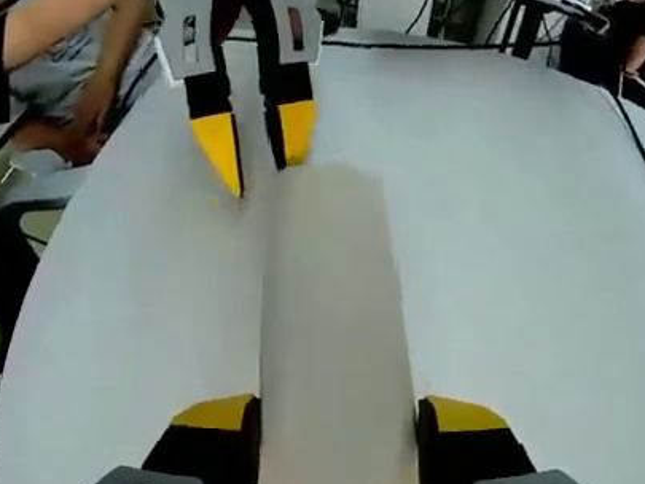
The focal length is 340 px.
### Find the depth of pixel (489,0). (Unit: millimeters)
It's 1572 mm away.

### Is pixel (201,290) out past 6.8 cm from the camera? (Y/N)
Y

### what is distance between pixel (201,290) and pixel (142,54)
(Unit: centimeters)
It comes to 62.6 cm.

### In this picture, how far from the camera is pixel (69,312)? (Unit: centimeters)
15.3 cm.

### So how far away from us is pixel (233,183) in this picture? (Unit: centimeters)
Around 17.5 cm.

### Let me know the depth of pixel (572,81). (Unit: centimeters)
Somewhere near 33.9 cm.

